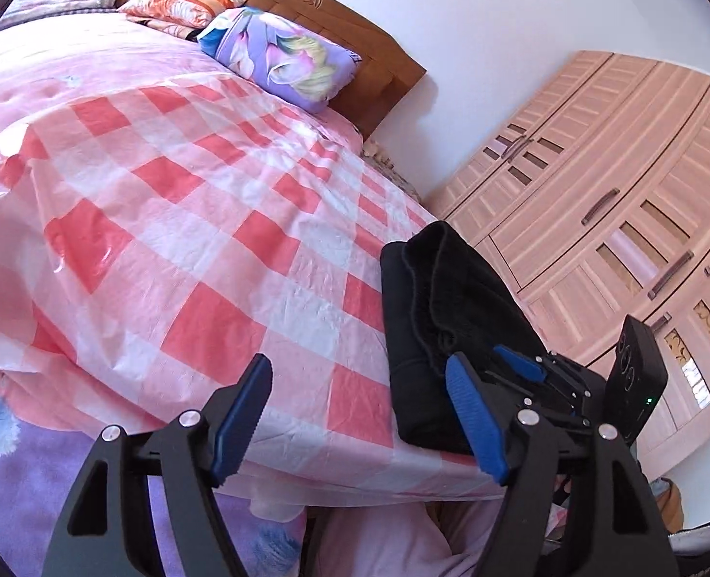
Is the surface at (x=394, y=168) further away from the camera than the surface at (x=333, y=416)?
yep
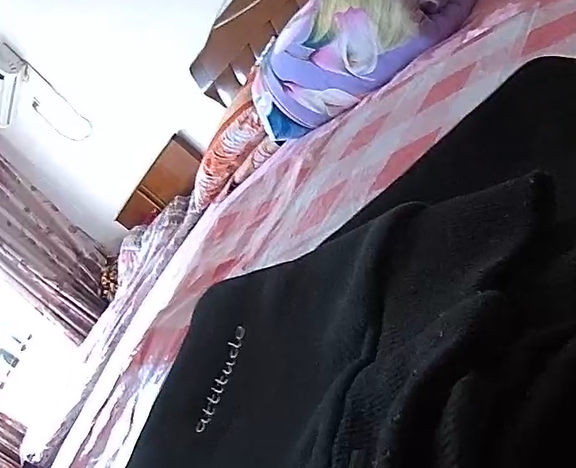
Is the surface at (x=96, y=262) further away from the camera than the surface at (x=243, y=431)?
yep
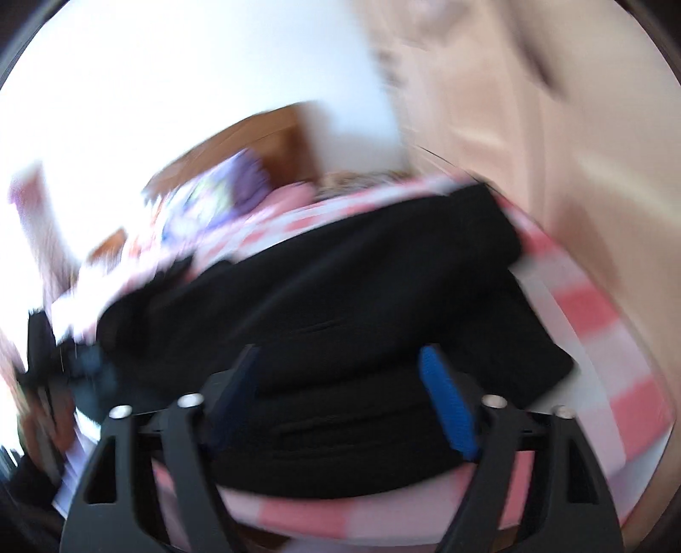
Is the surface at (x=164, y=186) further away from the camera than the surface at (x=319, y=394)?
yep
